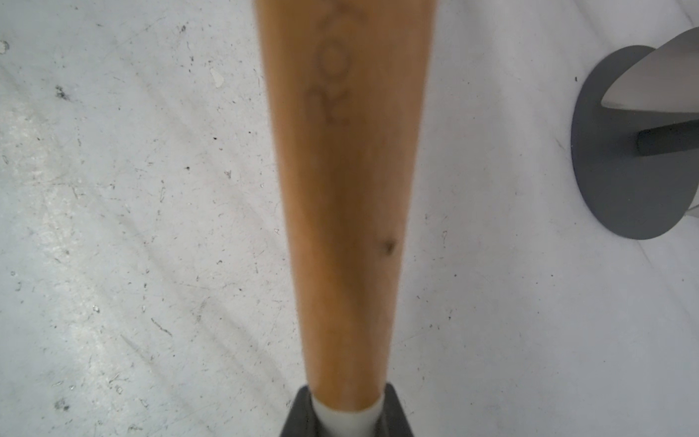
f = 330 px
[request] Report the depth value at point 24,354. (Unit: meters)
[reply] Point 24,354 sits about 0.154 m away.
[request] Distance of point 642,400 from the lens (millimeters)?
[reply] The depth is 276 mm.
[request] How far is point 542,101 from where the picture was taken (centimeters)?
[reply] The camera is 23.8 cm from point 542,101.
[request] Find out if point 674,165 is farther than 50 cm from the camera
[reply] nope
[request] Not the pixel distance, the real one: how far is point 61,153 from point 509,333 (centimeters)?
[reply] Around 28.2 cm, point to point.
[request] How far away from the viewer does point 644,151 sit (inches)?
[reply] Close to 10.1 in.
